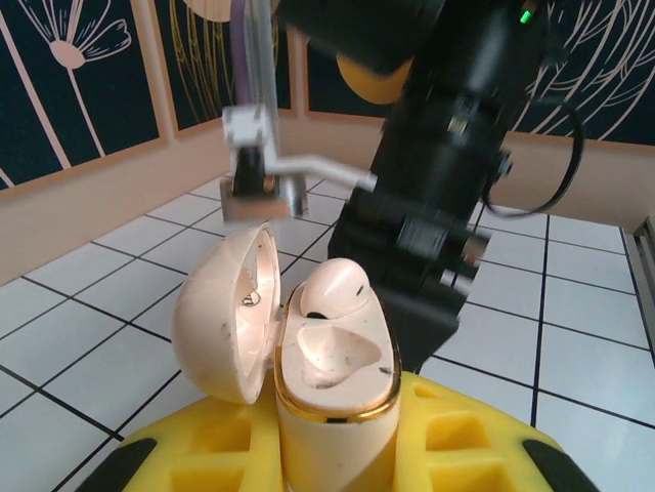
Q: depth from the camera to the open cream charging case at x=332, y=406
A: It's about 6.1 centimeters away.
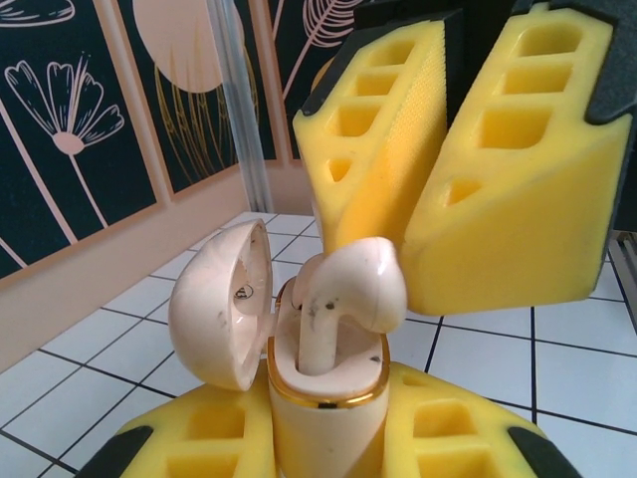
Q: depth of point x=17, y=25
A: It's about 48.8 centimeters away.
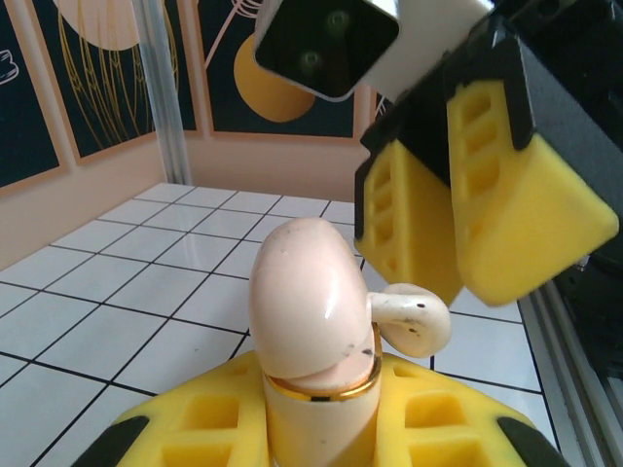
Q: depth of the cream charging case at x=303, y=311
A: It's about 6.0 centimeters away.
